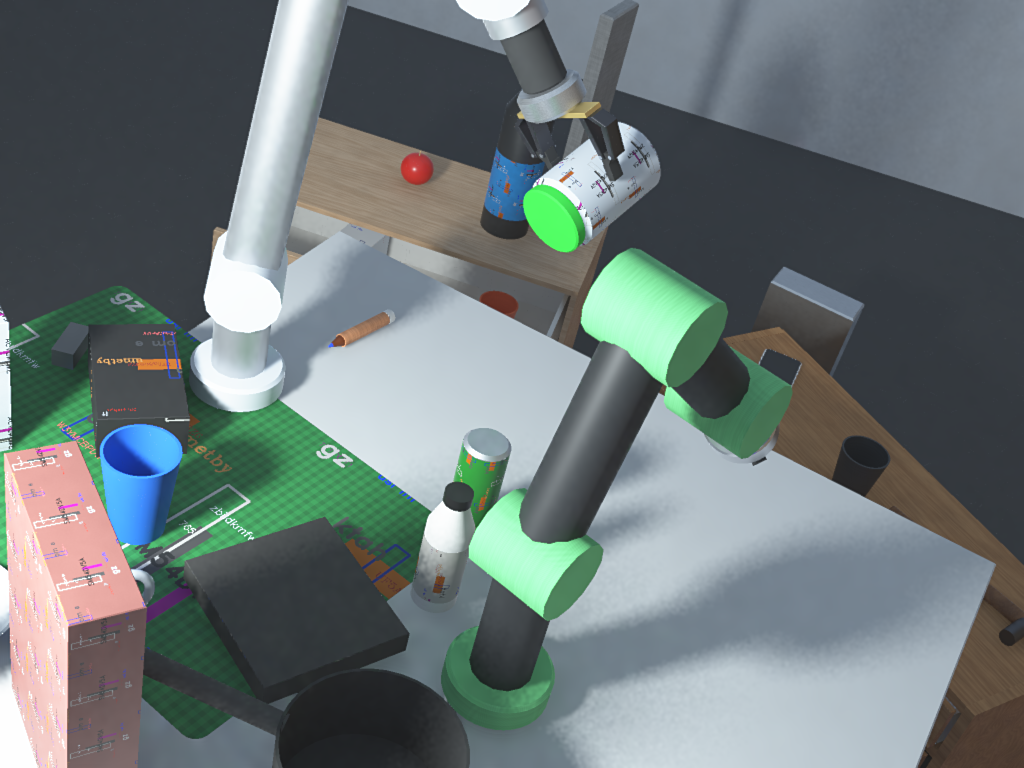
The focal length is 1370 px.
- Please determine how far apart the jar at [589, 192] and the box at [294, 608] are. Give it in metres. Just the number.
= 0.53
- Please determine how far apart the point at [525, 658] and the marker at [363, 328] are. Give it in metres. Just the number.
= 0.60
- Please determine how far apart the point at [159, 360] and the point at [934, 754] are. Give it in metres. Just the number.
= 1.27
